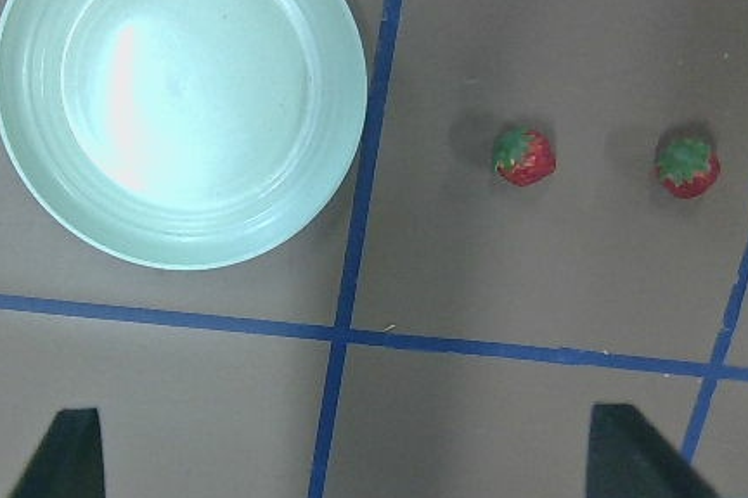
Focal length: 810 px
[request] Would it be wrong to say the plate located at column 180, row 80 is in the right half of the picture?
[reply] yes
[request] The plate located at column 180, row 80 should sit in the middle of the final image. Adding canvas is not allowed, only trimming: which side, right or left?
[reply] right
